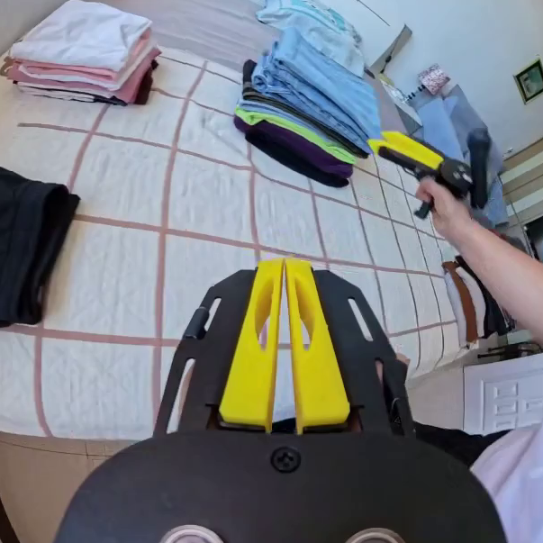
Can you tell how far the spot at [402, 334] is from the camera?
74 cm
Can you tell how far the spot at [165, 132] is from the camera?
54 cm
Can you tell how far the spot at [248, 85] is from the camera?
57 cm
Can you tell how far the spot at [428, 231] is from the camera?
110 cm
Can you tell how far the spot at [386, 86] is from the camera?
197 cm
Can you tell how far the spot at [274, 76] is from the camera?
57 cm
